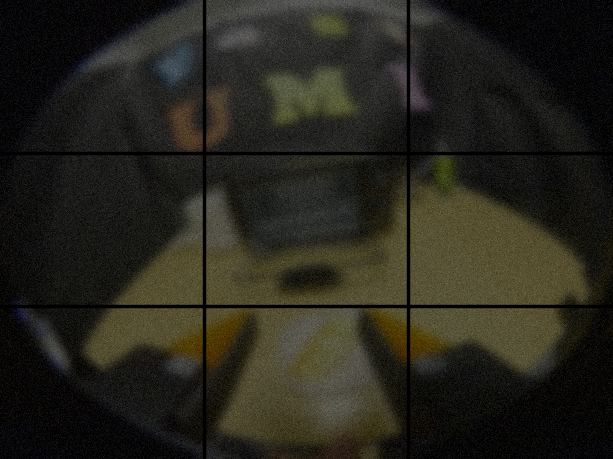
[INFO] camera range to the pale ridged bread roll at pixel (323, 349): 18.6 centimetres
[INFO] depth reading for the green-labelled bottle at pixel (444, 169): 50.3 centimetres
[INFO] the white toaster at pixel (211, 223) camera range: 45.3 centimetres
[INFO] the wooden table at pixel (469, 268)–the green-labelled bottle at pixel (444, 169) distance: 39.5 centimetres
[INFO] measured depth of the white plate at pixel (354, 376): 16.0 centimetres
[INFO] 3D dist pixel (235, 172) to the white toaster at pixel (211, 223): 40.2 centimetres
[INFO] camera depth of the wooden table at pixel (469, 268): 27.6 centimetres
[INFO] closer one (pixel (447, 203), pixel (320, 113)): Pixel (447, 203)
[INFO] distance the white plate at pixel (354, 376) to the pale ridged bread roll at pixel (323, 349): 5.3 centimetres
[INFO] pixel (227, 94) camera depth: 62.7 centimetres
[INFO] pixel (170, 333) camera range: 24.2 centimetres
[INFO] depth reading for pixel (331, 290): 31.5 centimetres
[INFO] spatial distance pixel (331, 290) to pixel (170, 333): 29.3 centimetres
